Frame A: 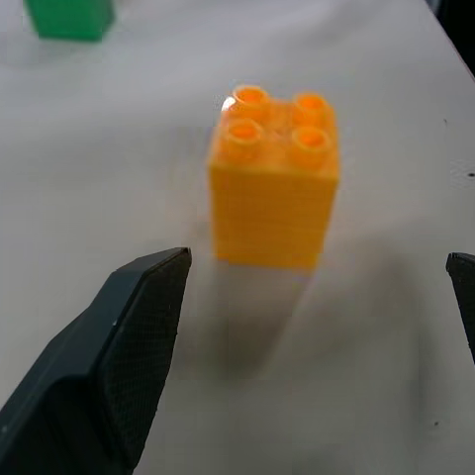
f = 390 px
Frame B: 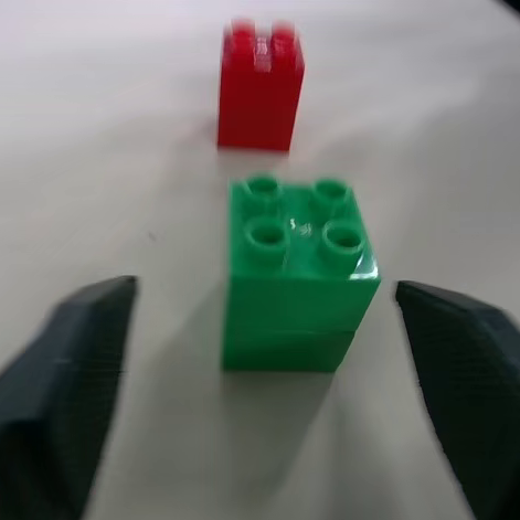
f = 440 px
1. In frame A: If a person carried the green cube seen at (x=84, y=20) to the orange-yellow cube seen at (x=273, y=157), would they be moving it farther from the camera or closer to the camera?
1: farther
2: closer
2
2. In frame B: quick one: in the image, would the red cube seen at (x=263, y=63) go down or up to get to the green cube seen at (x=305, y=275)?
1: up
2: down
2
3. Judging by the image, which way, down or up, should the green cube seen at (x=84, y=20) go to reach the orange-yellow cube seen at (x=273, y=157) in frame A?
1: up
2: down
2
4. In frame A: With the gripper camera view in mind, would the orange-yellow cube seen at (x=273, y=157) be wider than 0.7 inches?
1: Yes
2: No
1
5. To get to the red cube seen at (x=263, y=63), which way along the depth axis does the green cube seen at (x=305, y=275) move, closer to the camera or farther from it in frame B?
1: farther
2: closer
1
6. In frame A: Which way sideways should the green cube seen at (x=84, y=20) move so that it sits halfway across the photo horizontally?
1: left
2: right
2
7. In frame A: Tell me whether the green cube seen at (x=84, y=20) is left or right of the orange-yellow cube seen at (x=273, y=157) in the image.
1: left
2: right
1
